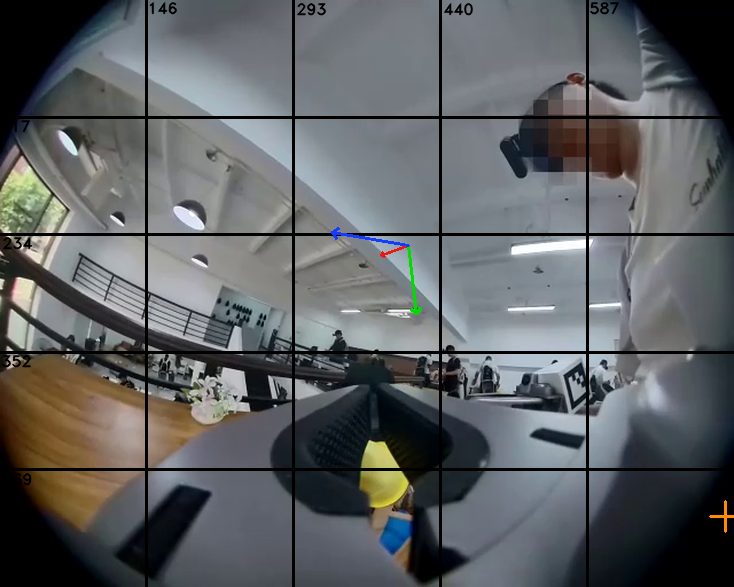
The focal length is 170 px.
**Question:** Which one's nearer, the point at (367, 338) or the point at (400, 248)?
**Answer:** The point at (400, 248) is nearer the lens.

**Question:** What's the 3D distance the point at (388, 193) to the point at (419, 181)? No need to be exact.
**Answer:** Estimated: 3 feet.

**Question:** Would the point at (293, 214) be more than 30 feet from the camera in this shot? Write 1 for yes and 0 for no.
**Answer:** 0

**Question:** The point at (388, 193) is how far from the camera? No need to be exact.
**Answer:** It's 6 feet away.

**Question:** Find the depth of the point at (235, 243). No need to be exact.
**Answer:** Maybe 16 feet.

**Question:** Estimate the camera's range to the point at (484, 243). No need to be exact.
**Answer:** The point at (484, 243) sits about 10 feet away.

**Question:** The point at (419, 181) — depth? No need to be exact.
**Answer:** That's 8 feet.

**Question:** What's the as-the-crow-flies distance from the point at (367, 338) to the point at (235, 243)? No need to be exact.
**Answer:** Around 19 feet, point to point.

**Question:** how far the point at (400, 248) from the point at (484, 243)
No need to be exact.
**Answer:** Around 7 feet, point to point.

